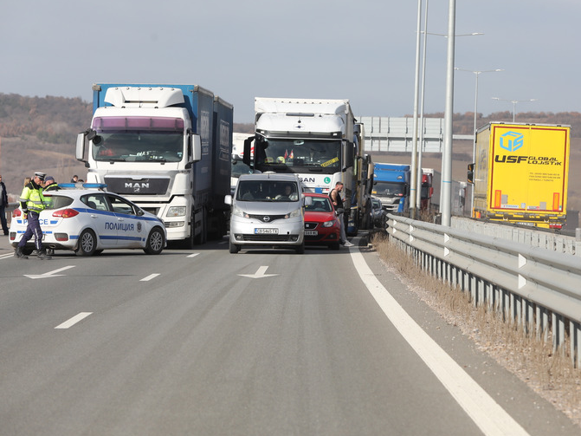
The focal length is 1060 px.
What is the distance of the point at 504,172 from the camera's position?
99.7 ft

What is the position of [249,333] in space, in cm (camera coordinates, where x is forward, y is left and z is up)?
(1031, 40, -112)

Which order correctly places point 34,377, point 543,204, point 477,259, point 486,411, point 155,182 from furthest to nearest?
1. point 543,204
2. point 155,182
3. point 477,259
4. point 34,377
5. point 486,411

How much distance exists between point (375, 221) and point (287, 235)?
69.9 feet

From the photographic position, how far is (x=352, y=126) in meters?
32.7

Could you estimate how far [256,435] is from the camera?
6046 millimetres

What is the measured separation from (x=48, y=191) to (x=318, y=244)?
7.84 metres

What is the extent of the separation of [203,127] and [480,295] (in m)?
16.8

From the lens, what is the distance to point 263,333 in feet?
33.9

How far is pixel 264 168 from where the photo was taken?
29797mm

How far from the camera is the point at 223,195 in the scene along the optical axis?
32.0m

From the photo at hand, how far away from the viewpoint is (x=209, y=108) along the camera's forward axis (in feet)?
96.0

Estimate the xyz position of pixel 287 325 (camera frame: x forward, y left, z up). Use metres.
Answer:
(10.93, 0.04, -1.11)

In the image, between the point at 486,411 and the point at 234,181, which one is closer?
the point at 486,411

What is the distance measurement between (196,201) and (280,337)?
17495 mm

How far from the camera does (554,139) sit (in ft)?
97.7

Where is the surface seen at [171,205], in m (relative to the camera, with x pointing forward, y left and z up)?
(25.90, 2.89, 0.30)

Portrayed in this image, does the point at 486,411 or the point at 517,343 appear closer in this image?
the point at 486,411

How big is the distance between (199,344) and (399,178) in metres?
46.2

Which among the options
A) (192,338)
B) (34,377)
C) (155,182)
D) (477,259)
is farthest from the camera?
(155,182)

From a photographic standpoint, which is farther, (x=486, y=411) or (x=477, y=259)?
(x=477, y=259)

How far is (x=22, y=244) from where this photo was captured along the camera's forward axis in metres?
21.7

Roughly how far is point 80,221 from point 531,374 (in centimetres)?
1605
